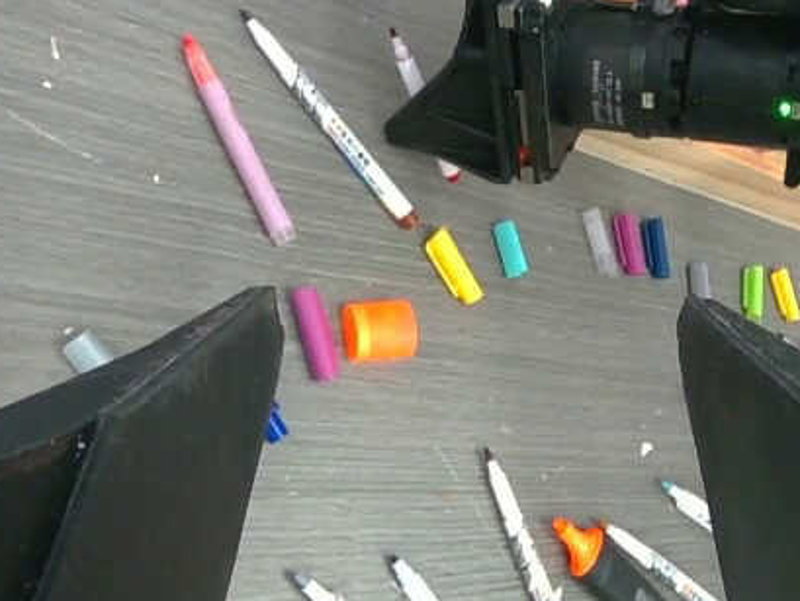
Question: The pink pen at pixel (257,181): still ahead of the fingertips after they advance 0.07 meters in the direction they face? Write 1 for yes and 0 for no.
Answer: 1

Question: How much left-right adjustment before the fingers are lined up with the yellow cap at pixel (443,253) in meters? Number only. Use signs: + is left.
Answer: +0.022

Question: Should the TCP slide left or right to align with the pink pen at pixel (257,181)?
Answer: left

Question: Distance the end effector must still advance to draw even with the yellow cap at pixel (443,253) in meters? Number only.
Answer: 0.155

